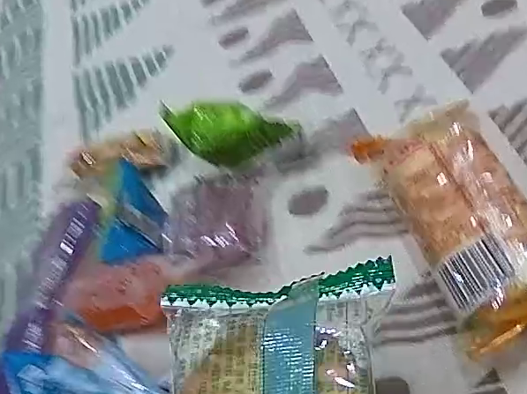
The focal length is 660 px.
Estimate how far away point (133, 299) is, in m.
0.239
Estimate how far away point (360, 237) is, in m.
0.250
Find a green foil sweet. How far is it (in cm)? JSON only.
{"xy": [222, 132], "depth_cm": 27.2}
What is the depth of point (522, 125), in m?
0.241
